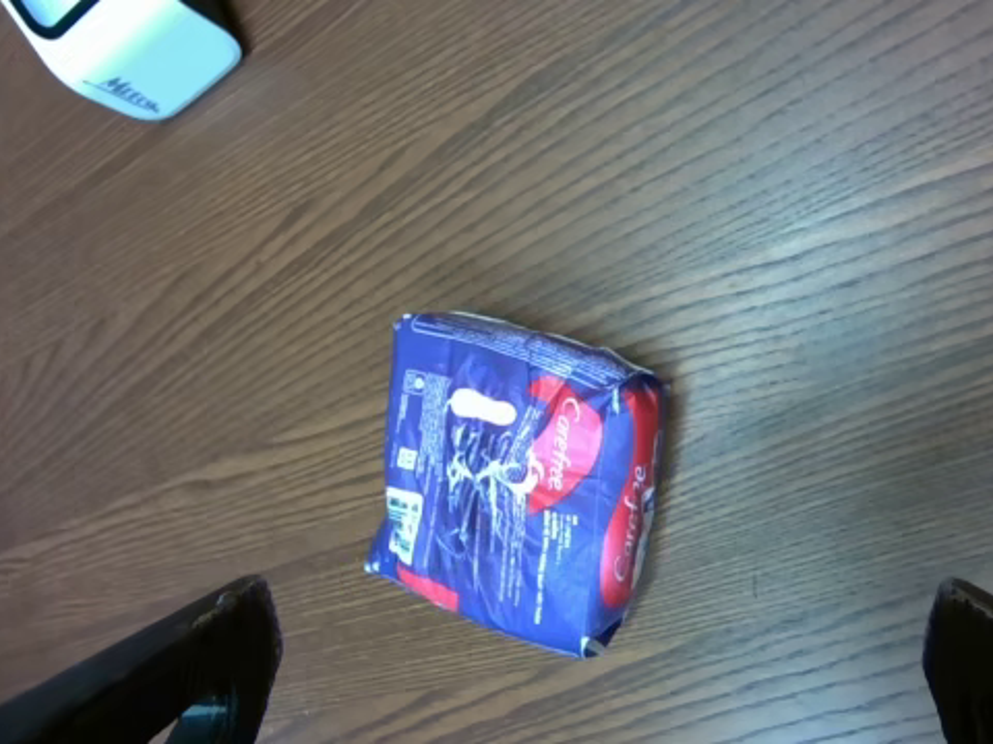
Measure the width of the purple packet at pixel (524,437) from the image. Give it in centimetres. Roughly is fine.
12

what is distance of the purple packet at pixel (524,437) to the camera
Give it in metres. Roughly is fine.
0.27

